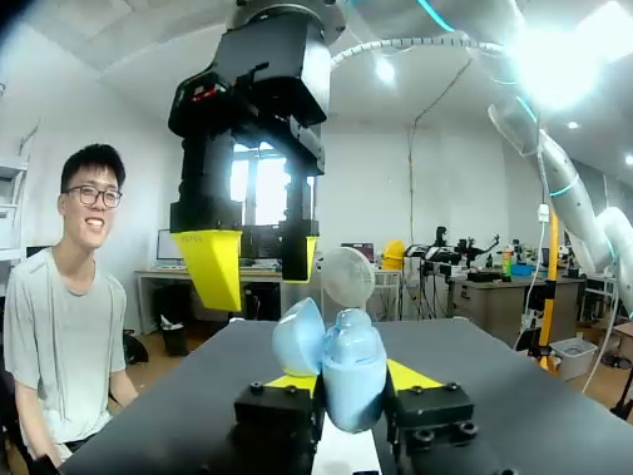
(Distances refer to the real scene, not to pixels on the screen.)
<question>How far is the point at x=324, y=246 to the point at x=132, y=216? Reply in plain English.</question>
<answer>Best guess: 2.12 m.</answer>
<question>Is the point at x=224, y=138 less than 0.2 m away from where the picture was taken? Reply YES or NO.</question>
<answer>YES</answer>
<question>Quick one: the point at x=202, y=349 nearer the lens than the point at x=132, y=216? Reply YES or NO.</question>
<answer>YES</answer>
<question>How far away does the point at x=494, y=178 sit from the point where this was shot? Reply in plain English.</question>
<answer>It's 2.60 m away.</answer>
